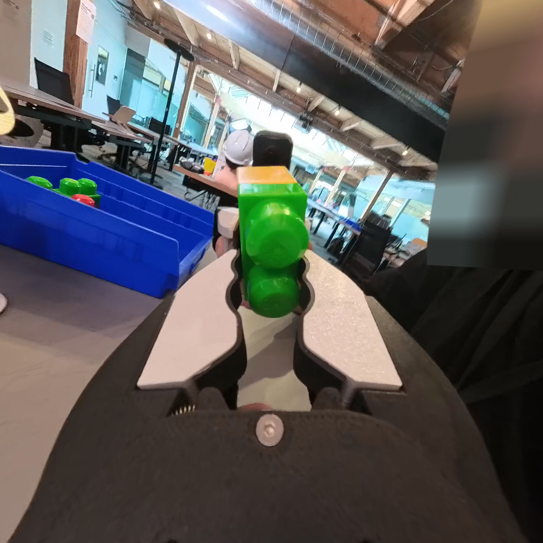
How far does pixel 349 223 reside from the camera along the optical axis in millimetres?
4628

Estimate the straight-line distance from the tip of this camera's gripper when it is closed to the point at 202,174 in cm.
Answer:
169.8

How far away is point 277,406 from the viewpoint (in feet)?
0.85

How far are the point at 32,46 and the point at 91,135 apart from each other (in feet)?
13.85

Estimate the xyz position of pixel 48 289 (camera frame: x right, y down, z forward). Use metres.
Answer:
(-0.262, 0.021, 0.268)

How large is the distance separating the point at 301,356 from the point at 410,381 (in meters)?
0.03

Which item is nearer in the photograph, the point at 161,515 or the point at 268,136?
the point at 161,515

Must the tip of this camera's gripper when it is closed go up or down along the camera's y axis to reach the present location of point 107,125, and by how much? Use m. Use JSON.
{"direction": "up", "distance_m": 1.658}

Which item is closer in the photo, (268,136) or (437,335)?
(268,136)

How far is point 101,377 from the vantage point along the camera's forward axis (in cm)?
6.3

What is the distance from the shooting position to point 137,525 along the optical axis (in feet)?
0.12

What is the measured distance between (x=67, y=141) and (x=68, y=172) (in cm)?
298.9

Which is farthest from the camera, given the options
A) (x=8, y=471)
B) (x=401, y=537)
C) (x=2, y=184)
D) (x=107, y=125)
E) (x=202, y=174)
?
(x=107, y=125)

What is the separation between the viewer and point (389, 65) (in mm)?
3033

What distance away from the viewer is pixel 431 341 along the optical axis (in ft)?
0.97

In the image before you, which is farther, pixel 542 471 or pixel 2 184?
pixel 2 184

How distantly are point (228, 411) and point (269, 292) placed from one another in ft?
0.19

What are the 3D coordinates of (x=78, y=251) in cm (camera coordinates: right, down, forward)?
(-25.1, -2.6, 29.7)

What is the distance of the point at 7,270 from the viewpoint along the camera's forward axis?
0.27 metres

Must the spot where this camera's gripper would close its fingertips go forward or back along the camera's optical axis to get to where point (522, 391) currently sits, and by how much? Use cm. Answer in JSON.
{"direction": "forward", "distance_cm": 6.2}

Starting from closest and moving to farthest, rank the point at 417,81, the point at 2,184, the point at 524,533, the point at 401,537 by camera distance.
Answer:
the point at 401,537 → the point at 524,533 → the point at 2,184 → the point at 417,81

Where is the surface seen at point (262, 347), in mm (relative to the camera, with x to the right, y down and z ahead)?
(-13, 112, 335)

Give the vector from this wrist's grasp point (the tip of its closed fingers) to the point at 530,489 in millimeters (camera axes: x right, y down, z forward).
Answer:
(203, 181, 36)

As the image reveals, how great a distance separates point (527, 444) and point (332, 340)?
0.839 feet

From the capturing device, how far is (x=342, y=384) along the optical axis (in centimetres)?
6.3

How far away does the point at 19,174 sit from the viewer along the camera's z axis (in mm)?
345

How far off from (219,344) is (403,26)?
12.538 ft
